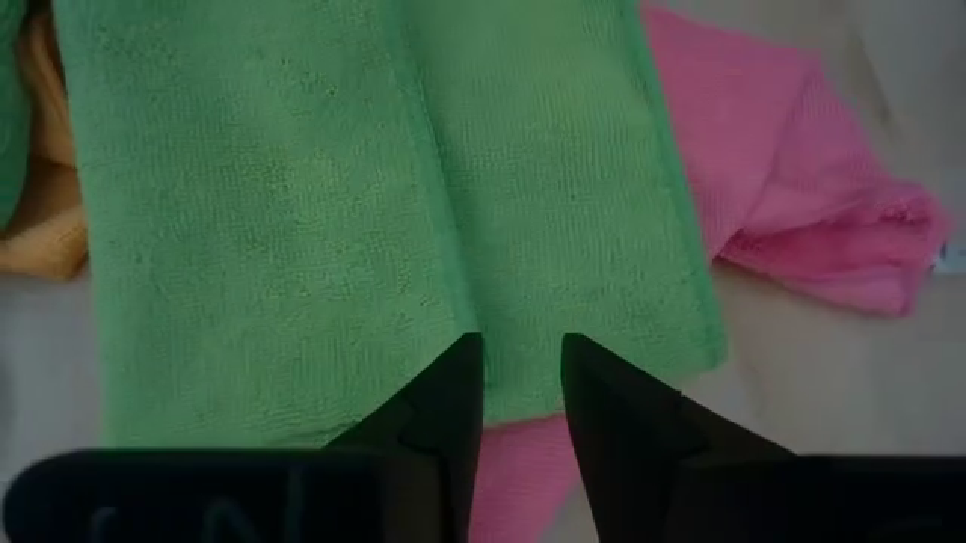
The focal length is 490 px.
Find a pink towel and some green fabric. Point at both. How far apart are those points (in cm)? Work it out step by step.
Pink towel: at (836, 228), depth ~ 17.6 cm
Green fabric: at (384, 181), depth ~ 15.2 cm
Gap in the image plane ~ 16.0 cm
Depth gap = 17.6 - 15.2 = 2.4 cm
Distance = sqrt(gap in the image plane**2 + depth gap**2) = sqrt(16.0**2 + 2.4**2) = 16.2 cm
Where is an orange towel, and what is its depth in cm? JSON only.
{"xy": [46, 234], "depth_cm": 15.7}
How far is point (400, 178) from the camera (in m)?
0.152
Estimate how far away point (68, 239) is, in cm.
15.9
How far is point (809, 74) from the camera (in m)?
0.194
